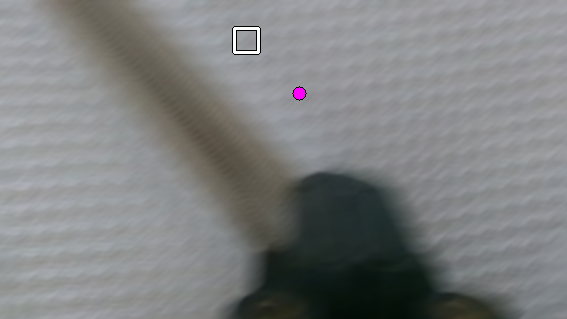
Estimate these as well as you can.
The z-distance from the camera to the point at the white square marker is 0.10 m.
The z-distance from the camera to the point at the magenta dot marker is 0.10 m.
